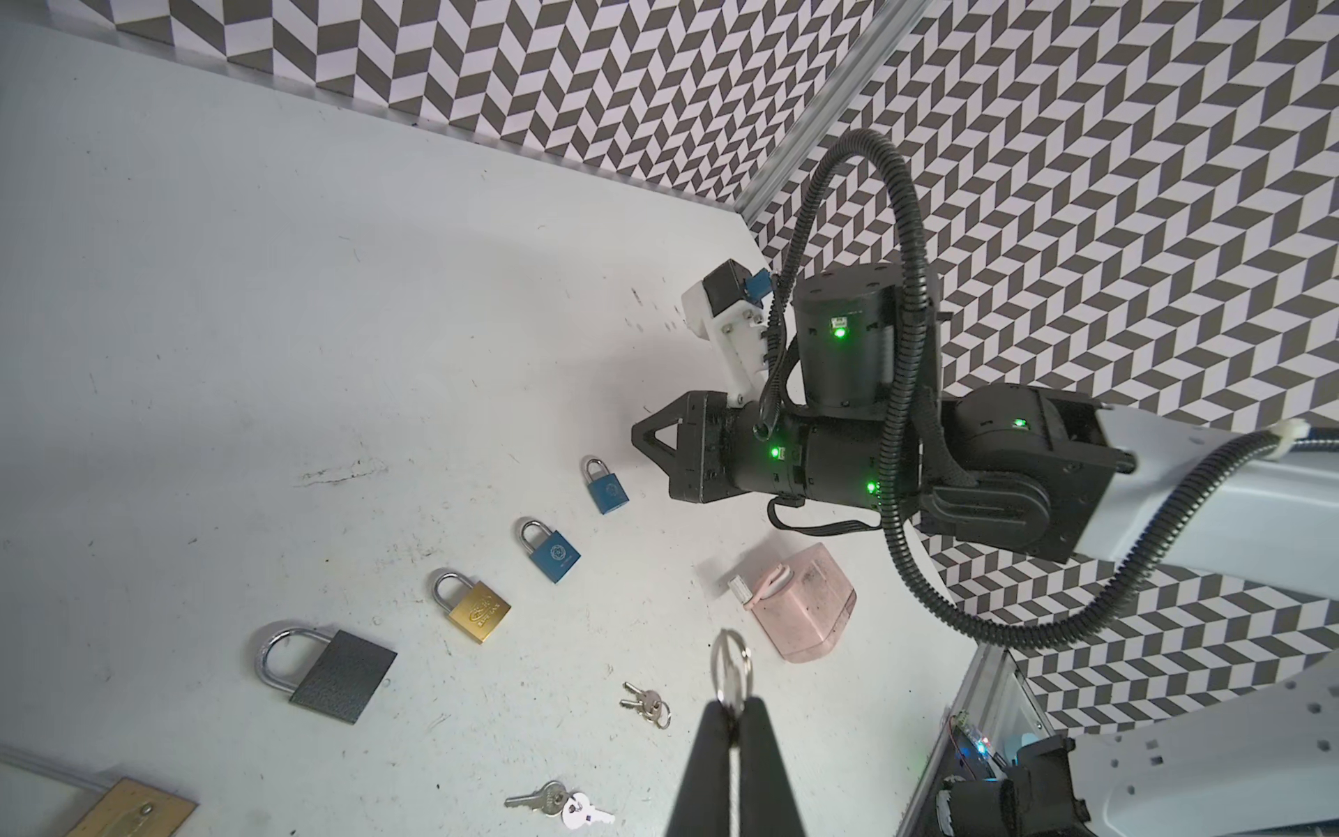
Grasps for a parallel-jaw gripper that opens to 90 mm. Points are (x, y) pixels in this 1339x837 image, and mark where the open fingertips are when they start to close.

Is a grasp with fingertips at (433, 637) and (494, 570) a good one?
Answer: Yes

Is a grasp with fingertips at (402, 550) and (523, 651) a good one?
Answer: Yes

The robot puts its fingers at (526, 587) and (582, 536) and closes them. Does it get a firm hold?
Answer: Yes

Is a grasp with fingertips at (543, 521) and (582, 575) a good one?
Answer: Yes

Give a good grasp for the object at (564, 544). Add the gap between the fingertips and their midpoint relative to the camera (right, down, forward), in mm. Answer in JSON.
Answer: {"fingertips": [[528, 529], [577, 584]], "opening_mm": 47, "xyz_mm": [-114, 62, 315]}

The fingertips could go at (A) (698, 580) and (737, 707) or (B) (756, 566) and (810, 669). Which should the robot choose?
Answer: B

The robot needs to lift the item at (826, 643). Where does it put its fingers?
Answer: [[770, 557], [810, 669]]

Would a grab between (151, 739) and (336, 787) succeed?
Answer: No

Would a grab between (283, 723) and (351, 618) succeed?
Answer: Yes

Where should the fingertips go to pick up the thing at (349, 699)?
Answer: [[275, 734], [363, 612]]

